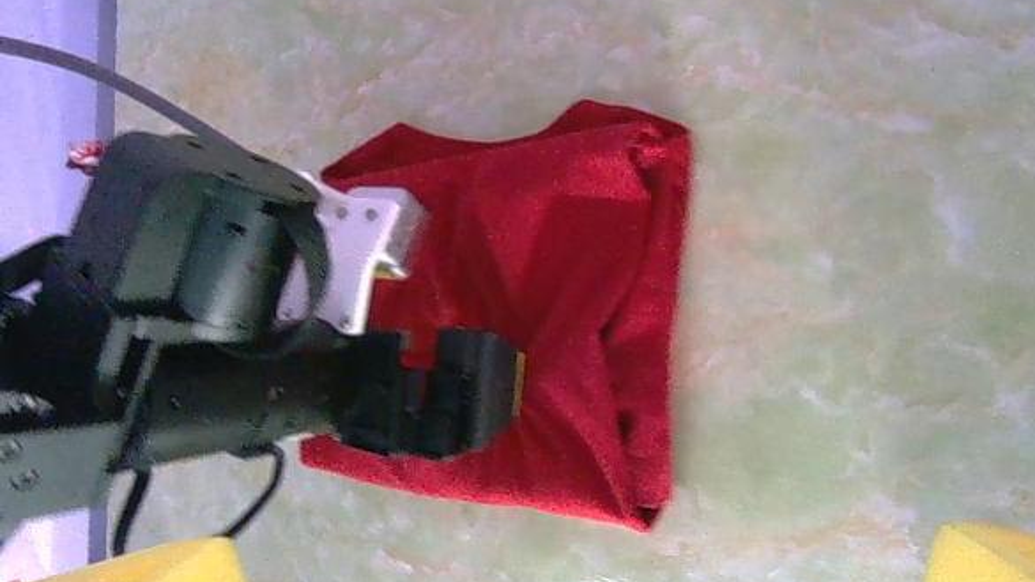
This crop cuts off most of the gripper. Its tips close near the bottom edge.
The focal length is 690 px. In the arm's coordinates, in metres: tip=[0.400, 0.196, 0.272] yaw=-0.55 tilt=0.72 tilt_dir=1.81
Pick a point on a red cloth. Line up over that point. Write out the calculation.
Red cloth: pixel (549, 252)
Where the gripper would land: (884, 391)
Offset right in the picture ≈ -0.160 m
Offset up in the picture ≈ 0.073 m
Picture right, in the arm's axes = (cos(yaw), sin(yaw)) = (cos(-0.55), sin(-0.55)) = (0.853, -0.523)
Picture up, in the arm's axes = (-sin(yaw), cos(yaw)) = (0.523, 0.853)
Move = offset right × picture right + offset up × picture up = -0.160 × (0.853, -0.523) + 0.073 × (0.523, 0.853) = (-0.098, 0.146) m
Goal = tip + move = (0.400, 0.196) + (-0.098, 0.146) = (0.302, 0.342) m
Length of the move = √((-0.098)² + 0.146²) = 0.176 m
Already lined up (within 0.02 m)? 0.176 ≥ 0.02, so no
